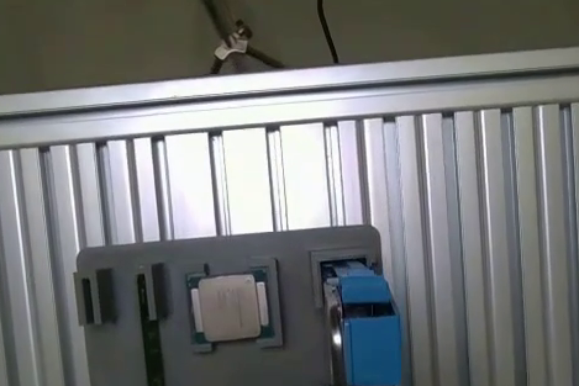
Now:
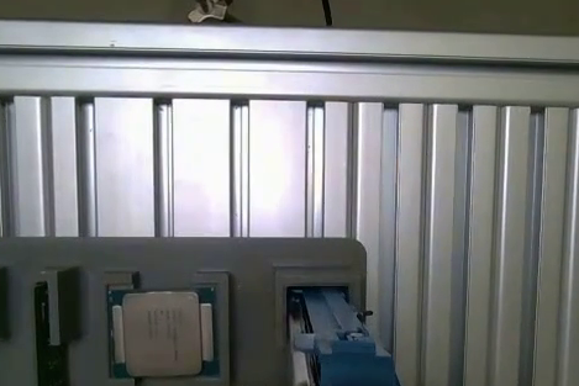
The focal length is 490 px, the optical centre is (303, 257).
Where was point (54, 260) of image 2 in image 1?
[145, 259]
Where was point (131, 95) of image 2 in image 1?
[191, 131]
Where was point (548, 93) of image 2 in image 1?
[512, 96]
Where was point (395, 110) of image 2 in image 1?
[393, 122]
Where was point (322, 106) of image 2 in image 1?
[336, 125]
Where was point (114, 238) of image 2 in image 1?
[186, 239]
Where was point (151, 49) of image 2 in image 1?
[203, 96]
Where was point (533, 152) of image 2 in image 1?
[506, 143]
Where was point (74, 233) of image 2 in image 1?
[157, 238]
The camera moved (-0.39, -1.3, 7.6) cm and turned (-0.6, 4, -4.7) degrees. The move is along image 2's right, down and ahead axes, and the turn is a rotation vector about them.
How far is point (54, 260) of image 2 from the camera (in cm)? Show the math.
Match in image 1: (145, 259)
Lens distortion: small
With the camera's turn undone = (145, 259) rotated by (0.6, -4, 4.7) degrees = (107, 239)
Parallax in x = 107 - 54 = 53 px
Pixels from centre = 107 - 303 = -196 px
Depth = (focal length · move right - pixels from centre · move ahead) / parallax = (490 · (-0.39) - (-196) · 7.6) / 53 = (-191.1 - (-1489.6)) / 53 = 1298.5 / 53 = 24.5 cm
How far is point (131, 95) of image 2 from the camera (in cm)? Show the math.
Match in image 1: (191, 131)
Lens distortion: small
With the camera's turn undone = (191, 131) rotated by (0.6, -4, 4.7) degrees = (165, 113)
Parallax in x = 165 - 131 = 34 px
Pixels from centre = 165 - 303 = -138 px
Depth = (focal length · move right - pixels from centre · move ahead) / parallax = (490 · (-0.39) - (-138) · 7.6) / 34 = (-191.1 - (-1048.8)) / 34 = 857.7 / 34 = 25.2 cm
